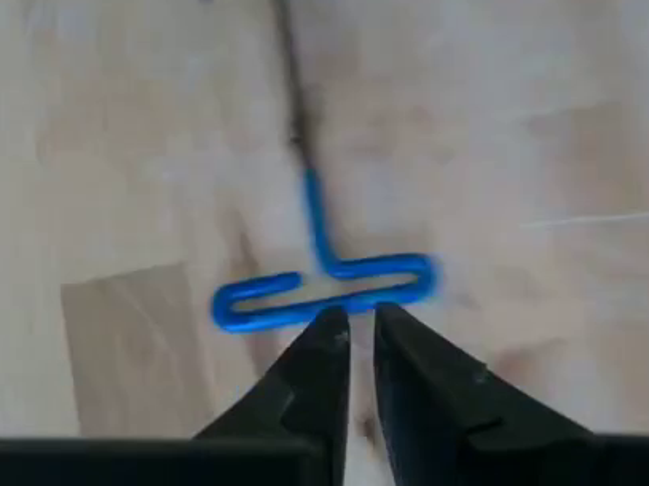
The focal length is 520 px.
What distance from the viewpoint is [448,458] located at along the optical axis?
2.76 inches

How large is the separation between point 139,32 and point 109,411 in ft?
0.449

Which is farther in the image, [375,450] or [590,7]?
[590,7]

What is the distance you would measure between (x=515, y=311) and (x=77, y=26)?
0.191 meters

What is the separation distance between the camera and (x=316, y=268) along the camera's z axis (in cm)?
18.0

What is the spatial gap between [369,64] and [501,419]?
0.159m

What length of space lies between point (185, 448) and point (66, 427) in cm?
16.0

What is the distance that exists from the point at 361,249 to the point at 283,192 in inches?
1.35

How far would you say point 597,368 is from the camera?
0.179 m

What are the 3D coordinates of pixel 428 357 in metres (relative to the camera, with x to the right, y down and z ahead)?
(0.016, 0.017, 0.079)

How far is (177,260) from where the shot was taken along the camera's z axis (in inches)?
7.03

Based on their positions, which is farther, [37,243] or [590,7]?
[590,7]

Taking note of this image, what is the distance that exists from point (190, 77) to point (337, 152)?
6.1 centimetres

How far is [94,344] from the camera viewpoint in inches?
6.80

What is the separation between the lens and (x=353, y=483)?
170 mm

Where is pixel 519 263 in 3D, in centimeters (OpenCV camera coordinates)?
(6.9, 0.7, 18.4)

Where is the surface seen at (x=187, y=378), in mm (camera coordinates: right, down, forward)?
(-46, 45, 172)

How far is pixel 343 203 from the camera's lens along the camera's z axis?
18.5 centimetres

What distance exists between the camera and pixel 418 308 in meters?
0.180

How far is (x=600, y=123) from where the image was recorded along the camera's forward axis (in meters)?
0.194
